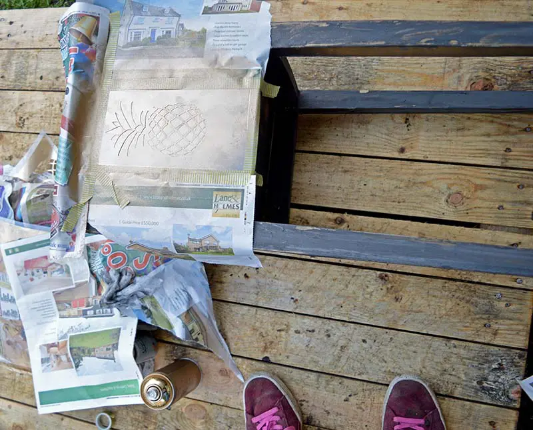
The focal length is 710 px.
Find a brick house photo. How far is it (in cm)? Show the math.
Position in the image: (202, 239)
Edge pixels: (172, 237), (232, 241)
Size in the image = sqrt((232 - 172)**2 + (241 - 237)**2) = 60 px
Physical size ~ 9.4 cm
Depth = focal length * physical size / size in the image = 710 * 9.4 / 60 = 111.2 cm
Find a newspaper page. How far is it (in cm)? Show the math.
Position in the image: (182, 222)
Edge pixels: (88, 214), (252, 227)
Size in the image = sqrt((252 - 88)**2 + (227 - 214)**2) = 165 px
Physical size ~ 25.9 cm
Depth = focal length * physical size / size in the image = 710 * 25.9 / 165 = 111.4 cm
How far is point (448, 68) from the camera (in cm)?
144.1
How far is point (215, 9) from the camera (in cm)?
112.7
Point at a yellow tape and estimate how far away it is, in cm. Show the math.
Position in the image: (80, 204)
Edge pixels: (66, 231), (94, 172)
Size in the image = sqrt((94 - 66)**2 + (231 - 172)**2) = 65 px
Physical size ~ 10.8 cm
Depth = focal length * physical size / size in the image = 710 * 10.8 / 65 = 118.0 cm
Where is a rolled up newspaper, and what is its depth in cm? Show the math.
Position in the image: (74, 118)
Edge pixels: (60, 257), (88, 4)
Size in the image = sqrt((88 - 60)**2 + (257 - 4)**2) = 255 px
Physical size ~ 42.2 cm
Depth = focal length * physical size / size in the image = 710 * 42.2 / 255 = 117.5 cm
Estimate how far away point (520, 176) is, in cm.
138.3
